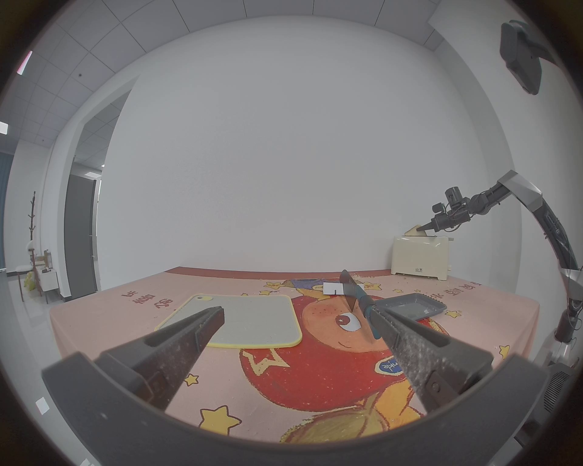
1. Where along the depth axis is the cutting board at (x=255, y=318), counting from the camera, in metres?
Around 0.279 m
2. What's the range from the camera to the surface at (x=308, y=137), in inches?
Around 24.6 in
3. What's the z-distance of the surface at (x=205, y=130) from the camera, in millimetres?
Around 618 mm
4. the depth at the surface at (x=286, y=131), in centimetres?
Around 62.2 cm
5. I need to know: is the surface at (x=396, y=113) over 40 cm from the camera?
Yes
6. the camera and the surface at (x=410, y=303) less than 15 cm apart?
No
